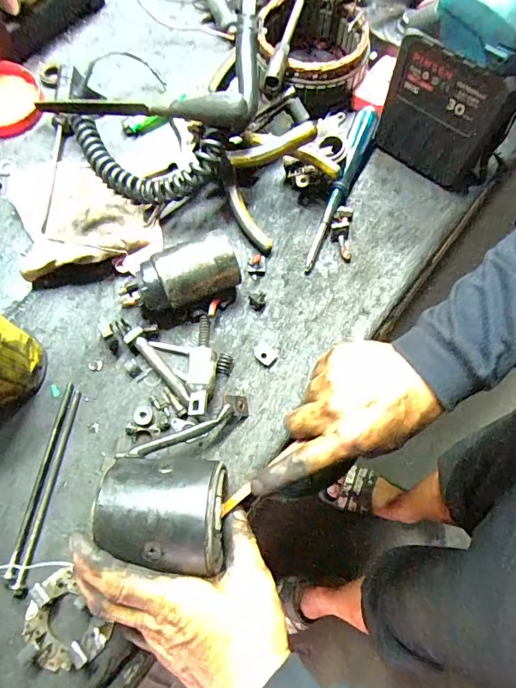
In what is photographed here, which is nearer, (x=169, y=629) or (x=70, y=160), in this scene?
(x=169, y=629)

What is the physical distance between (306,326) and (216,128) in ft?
0.659

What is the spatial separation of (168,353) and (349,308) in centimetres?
18.5

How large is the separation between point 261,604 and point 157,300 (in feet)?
0.826

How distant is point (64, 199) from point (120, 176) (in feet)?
0.202

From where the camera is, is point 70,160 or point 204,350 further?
point 70,160

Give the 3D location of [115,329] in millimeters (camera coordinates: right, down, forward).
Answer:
(-133, -14, 390)

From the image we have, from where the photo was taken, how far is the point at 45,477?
0.363m

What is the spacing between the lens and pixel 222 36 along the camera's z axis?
490 mm

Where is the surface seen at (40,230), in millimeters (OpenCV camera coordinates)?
(-215, -112, 412)

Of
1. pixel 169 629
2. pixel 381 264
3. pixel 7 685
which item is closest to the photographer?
pixel 169 629

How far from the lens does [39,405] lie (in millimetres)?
397

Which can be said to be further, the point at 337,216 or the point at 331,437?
the point at 337,216

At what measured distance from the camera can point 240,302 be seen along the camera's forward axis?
42.0 cm

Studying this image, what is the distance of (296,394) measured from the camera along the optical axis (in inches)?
15.35

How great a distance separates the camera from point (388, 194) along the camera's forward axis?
1.508 feet

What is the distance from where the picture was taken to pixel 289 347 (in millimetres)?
408

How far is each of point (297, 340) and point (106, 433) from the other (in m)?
0.198

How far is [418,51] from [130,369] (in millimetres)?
382

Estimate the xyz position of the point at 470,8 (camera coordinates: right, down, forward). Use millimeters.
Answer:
(165, -260, 323)

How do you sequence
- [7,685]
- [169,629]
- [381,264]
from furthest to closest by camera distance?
1. [381,264]
2. [7,685]
3. [169,629]

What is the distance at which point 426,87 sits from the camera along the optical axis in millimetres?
387

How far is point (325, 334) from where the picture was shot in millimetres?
412
